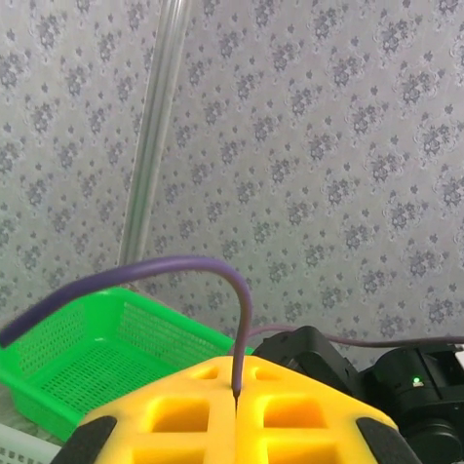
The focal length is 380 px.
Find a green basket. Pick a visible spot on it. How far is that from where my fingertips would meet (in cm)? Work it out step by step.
Where the fingertips would meet: pixel (235, 378), depth ≈ 9.3 cm
Green basket: pixel (113, 341), depth ≈ 68.7 cm
Forward = object depth − fingertip depth = 68.7 − 9.3 = 59.4 cm
Right of the fingertips ≈ -21.1 cm
Down from the fingertips ≈ 15.8 cm
Straight-line distance = √(forward² + right² + down²) = √(59.4² + (-21.1)² + 15.8²) = 65.0 cm
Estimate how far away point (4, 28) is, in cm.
51.8
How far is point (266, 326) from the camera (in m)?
0.801
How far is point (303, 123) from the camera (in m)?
0.688
